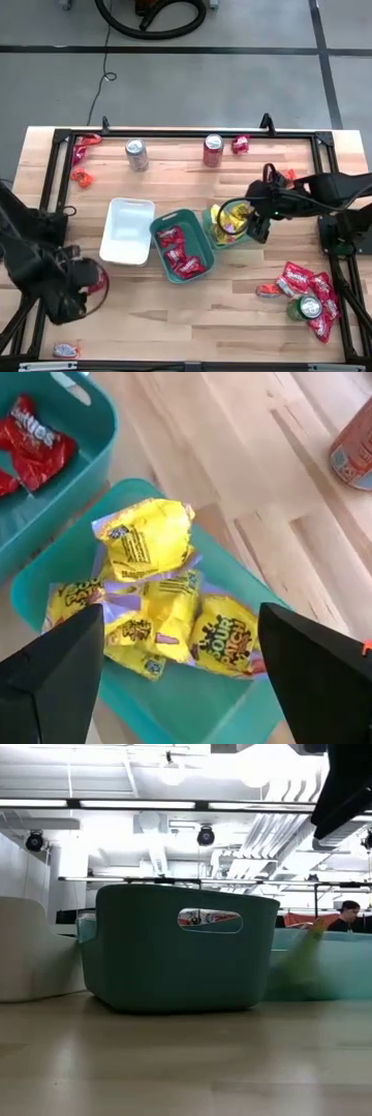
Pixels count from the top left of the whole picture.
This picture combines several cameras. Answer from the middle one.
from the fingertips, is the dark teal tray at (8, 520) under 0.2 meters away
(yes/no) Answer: no
